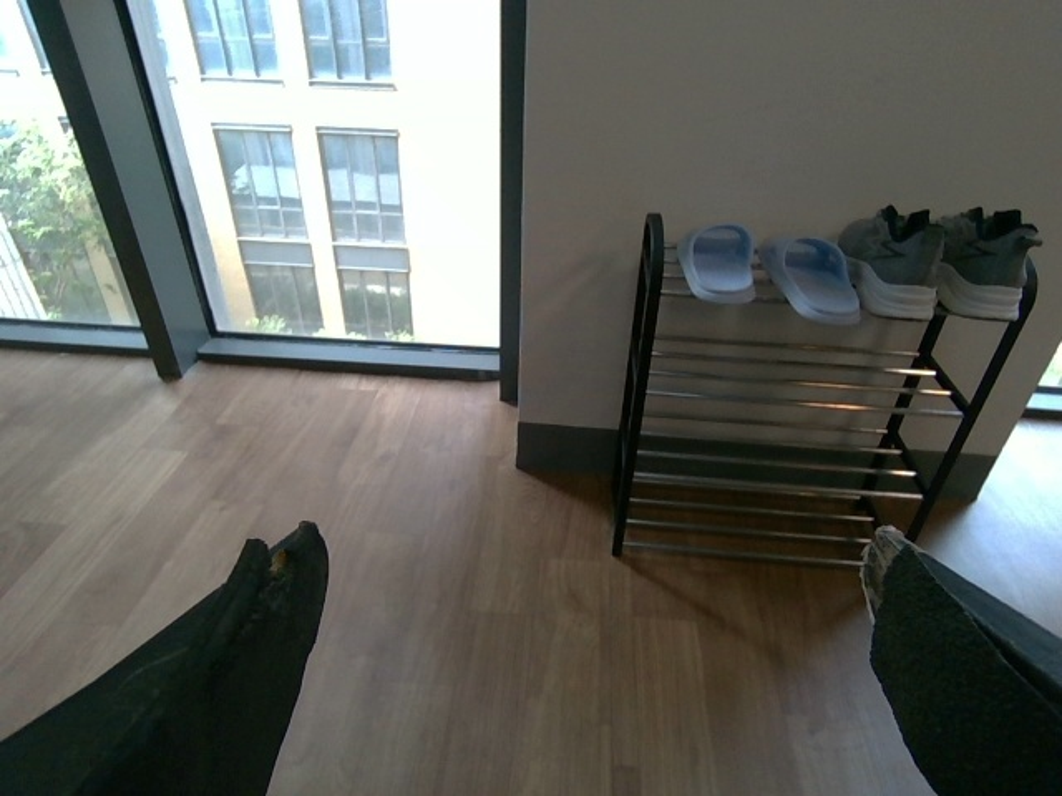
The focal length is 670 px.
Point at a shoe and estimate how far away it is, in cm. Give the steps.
Pixel: (893, 249)
Endpoints: (847, 256), (936, 267)
Apparent span = √((936 - 847)² + (267 - 256)²) = 90 px
Physical span ≈ 11.9 cm
Distance = focal length × physical span / apparent span = 670 × 11.9 / 90 = 88.6 cm
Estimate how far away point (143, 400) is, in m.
1.492
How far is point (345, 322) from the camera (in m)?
1.641
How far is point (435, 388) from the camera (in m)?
1.511
